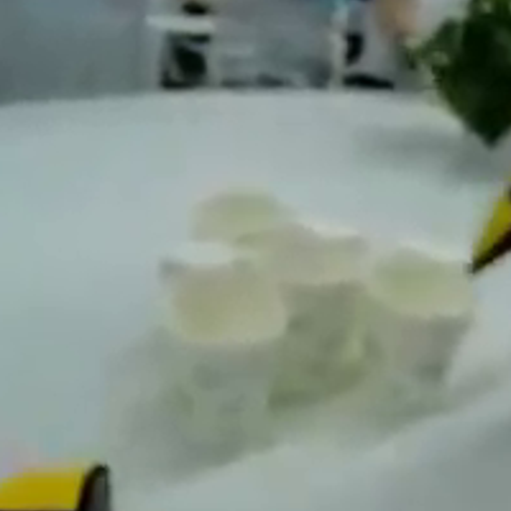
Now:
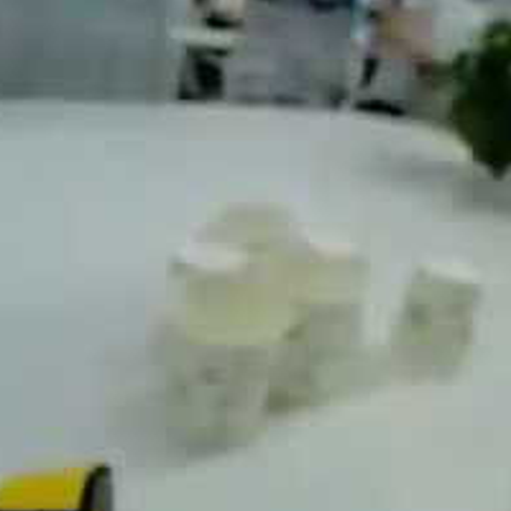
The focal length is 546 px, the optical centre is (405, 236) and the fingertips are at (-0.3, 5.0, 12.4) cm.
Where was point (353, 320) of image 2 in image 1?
[356, 303]
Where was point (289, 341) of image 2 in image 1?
[292, 332]
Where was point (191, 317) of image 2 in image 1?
[185, 320]
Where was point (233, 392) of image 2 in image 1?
[236, 394]
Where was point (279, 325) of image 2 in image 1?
[276, 321]
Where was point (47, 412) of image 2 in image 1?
[44, 426]
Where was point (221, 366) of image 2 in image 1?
[220, 369]
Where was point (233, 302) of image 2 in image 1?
[227, 301]
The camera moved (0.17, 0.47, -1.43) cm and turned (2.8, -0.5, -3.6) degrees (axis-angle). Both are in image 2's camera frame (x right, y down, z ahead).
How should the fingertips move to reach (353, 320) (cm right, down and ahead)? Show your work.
Match in image 1: (356, 303)
Lens distortion: small
Without the rotation = (356, 303) rotated by (-2.8, 0.5, 3.6) degrees = (355, 327)
Parallax in y = 327 − 320 = 7 px, too small to triangulate
Estimated depth ≈ 33.8 cm
Right of the camera = (x − centre x) × depth ÷ focal length = (353 − 405) × 33.8 ÷ 546 = -3.2 cm
Down from the camera = (y − centre y) × depth ÷ focal length = (320 − 236) × 33.8 ÷ 546 = 5.2 cm
Offset = (right, down, depth) − fingertips = (-3.2, 5.2, 33.8) − (-0.3, 5.0, 12.4) = (-2.9, 0.2, 21.4) cm
Between the fingers? no
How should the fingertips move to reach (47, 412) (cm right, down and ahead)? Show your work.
Match in image 1: (44, 426)
Lens distortion: noticeable, but triangulation still works here
Without the rotation = (44, 426) rotated by (-2.8, 0.5, 3.6) degrees = (32, 432)
Parallax in y = 432 − 412 = 20 px
Pixels from centre = 432 − 236 = 196 px
Depth = (focal length × move down − pixels from centre × move ahead) ÷ parallax = (546 × 0.47 − 196 × (-1.43)) ÷ 20 = (256.62 − (-280.28)) ÷ 20 = 536.9 ÷ 20 = 26.8 cm
Right of the camera ≈ -22.0 cm
Down from the camera ≈ 10.8 cm
Offset = (right, down, depth) − fingertips = (-22.0, 10.8, 26.8) − (-0.3, 5.0, 12.4) = (-21.7, 5.8, 14.4) cm
Between the fingers? no
